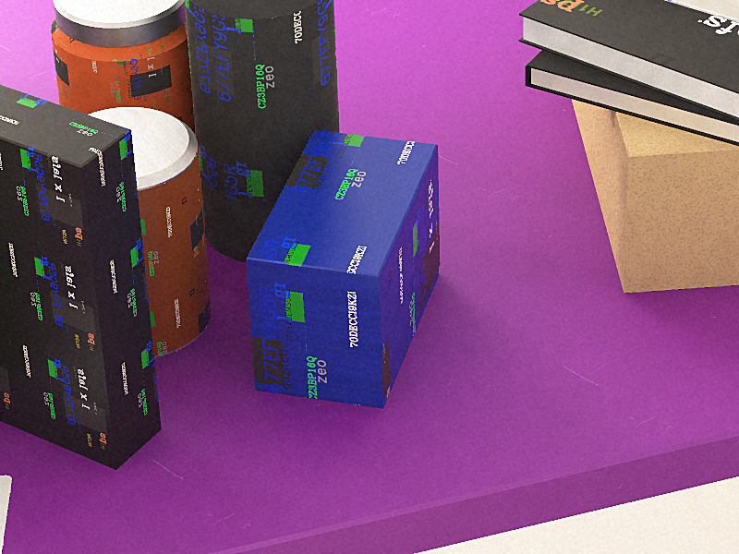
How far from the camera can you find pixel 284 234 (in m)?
1.235

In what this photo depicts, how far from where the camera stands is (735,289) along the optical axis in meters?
1.325

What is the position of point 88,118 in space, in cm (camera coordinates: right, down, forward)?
(-12.7, -7.1, 115.1)

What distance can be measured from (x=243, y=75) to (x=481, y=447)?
8.90 inches

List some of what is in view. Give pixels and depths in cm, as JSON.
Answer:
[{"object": "box", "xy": [345, 268], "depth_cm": 121.1}]

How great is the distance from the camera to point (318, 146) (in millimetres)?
1298

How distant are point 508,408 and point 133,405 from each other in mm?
184

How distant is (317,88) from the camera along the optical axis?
1.306 m

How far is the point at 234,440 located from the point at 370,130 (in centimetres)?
28.4

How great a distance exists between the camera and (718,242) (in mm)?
1310

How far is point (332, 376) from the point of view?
1249 mm

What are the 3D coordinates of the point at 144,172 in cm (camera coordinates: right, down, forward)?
(-10.8, -5.1, 123.1)

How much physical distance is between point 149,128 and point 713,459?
32.0 cm

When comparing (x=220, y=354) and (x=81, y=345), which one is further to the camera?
(x=220, y=354)

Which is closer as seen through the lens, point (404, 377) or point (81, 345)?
point (81, 345)

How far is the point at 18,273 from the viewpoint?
46.63 inches

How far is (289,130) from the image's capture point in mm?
1309
